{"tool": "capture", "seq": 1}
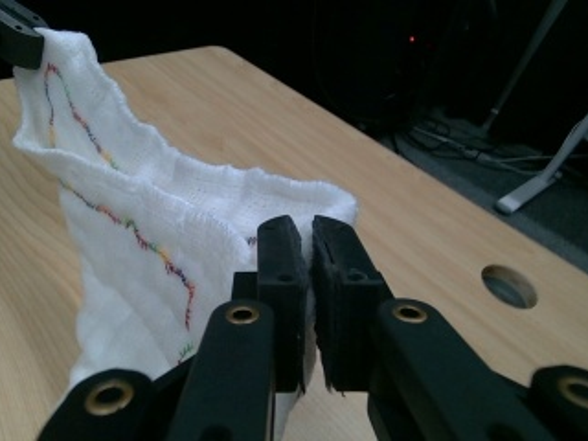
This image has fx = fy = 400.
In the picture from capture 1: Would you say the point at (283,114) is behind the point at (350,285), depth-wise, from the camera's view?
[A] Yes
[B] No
A
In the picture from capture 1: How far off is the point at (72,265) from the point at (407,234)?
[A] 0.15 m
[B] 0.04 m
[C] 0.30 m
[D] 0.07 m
C
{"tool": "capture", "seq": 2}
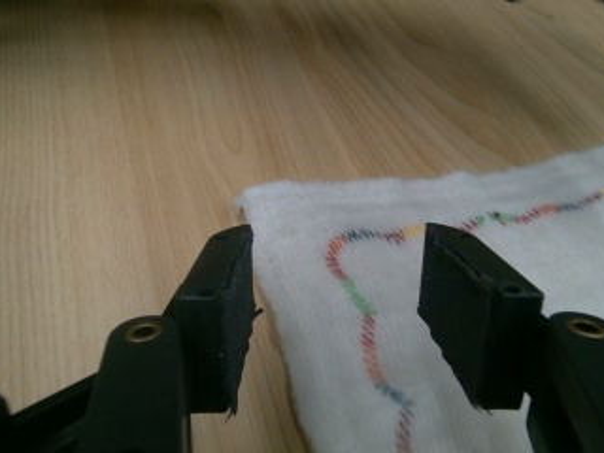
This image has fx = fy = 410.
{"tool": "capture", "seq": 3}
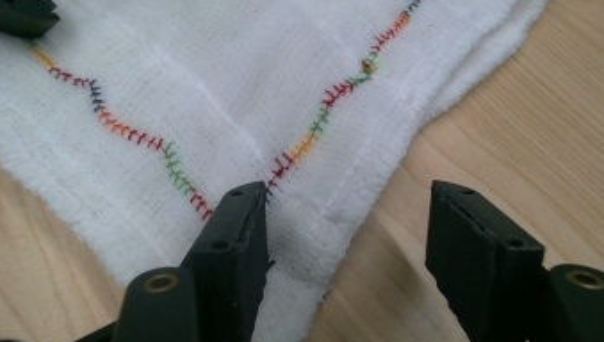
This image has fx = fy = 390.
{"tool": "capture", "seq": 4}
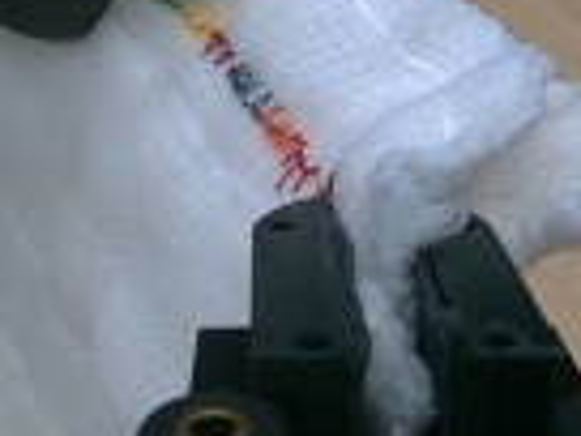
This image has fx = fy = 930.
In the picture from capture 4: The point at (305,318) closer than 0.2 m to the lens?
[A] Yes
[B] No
A
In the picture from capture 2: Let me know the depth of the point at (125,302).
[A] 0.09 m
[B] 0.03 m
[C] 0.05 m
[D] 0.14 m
D
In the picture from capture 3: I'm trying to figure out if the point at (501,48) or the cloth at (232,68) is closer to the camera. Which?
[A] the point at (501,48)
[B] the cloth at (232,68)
B
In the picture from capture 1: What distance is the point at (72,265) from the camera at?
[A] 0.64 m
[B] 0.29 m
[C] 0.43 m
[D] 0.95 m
B
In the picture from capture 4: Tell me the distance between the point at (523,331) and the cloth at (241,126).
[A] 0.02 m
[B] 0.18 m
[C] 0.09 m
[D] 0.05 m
D
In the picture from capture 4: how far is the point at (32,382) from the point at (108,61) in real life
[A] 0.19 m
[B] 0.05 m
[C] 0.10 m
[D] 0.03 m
C
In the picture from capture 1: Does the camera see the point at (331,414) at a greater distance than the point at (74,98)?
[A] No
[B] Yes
B
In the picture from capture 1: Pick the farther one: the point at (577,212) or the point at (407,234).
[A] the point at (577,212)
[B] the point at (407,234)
A
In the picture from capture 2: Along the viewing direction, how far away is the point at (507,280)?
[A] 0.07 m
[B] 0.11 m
A
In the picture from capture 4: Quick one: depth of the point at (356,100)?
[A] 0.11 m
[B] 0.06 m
A
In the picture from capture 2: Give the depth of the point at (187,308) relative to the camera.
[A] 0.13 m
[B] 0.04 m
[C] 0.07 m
C
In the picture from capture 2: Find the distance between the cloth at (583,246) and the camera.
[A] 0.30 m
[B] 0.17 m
B
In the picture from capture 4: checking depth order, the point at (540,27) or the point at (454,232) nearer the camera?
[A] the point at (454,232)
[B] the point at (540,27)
A
